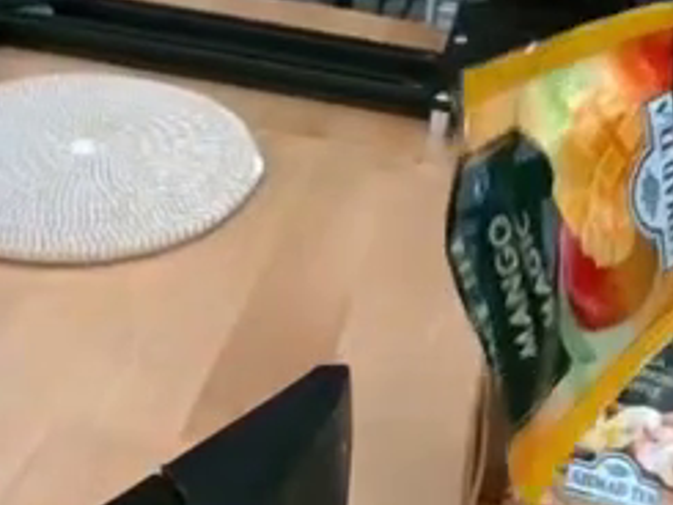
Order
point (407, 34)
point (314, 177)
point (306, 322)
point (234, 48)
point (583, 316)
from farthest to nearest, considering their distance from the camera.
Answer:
point (407, 34)
point (234, 48)
point (314, 177)
point (306, 322)
point (583, 316)

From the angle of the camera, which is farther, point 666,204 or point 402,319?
point 402,319

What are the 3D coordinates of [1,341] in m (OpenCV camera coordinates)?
(-0.139, 0.038, 0.387)

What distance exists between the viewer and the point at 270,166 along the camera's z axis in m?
0.528

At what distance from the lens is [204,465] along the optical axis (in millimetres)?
77

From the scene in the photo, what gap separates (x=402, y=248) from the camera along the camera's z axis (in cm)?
47.1

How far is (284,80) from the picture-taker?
1.992 ft

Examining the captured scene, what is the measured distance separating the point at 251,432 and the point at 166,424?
0.280m

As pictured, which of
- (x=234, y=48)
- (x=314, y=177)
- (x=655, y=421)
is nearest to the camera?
(x=655, y=421)

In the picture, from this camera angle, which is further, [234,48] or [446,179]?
[234,48]

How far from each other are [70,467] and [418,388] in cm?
14.2

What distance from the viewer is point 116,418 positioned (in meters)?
0.356

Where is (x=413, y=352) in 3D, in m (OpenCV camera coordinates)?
(0.035, 0.045, 0.401)

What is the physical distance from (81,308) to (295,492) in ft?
1.139

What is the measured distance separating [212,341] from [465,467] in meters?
0.125

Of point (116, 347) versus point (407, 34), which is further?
point (407, 34)

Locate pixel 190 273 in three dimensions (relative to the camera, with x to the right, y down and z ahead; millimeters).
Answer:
(-69, 10, 438)

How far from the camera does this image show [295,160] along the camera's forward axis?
53.7 cm

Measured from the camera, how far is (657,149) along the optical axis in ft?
0.505

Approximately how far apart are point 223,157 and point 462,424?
230 mm

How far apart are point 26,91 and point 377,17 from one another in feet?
0.939

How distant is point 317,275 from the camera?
17.49 inches

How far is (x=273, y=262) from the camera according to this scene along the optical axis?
0.450 meters
